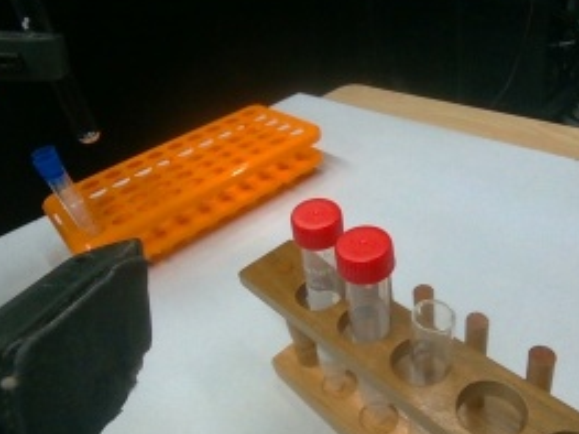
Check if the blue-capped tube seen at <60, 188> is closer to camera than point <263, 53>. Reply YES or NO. YES
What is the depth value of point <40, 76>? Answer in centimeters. Looks like 29.7 centimeters.
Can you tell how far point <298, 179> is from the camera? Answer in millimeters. Looks like 485 millimeters.
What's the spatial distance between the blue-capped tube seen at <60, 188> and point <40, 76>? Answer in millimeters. Roughly 92 millimeters in a straight line.
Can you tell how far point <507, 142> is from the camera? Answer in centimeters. It's about 49.0 centimeters away.
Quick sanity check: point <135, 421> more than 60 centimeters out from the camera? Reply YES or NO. NO
